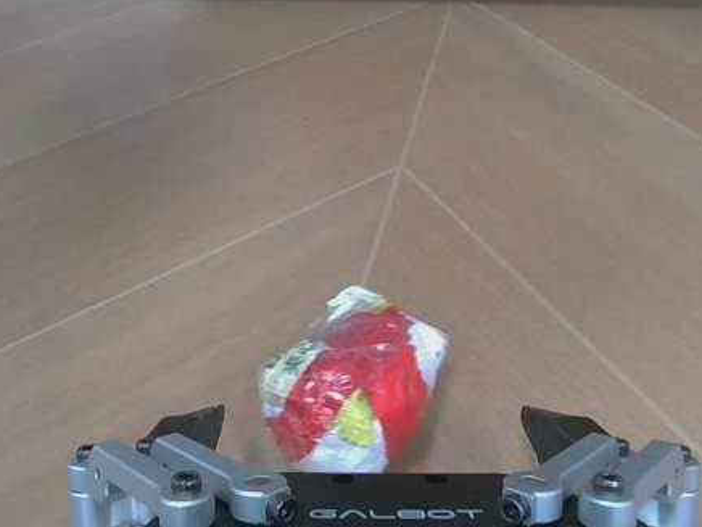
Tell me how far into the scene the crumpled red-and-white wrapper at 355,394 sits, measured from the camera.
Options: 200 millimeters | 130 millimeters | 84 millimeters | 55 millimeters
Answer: 200 millimeters
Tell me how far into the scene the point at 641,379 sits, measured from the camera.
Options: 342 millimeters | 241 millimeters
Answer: 241 millimeters
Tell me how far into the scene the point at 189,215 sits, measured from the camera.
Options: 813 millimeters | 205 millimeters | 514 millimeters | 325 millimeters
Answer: 325 millimeters
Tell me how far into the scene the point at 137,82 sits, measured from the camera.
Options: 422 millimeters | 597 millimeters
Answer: 422 millimeters
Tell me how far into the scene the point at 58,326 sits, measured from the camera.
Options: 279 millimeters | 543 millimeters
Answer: 279 millimeters
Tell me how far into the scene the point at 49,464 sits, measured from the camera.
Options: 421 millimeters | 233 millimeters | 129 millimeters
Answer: 233 millimeters
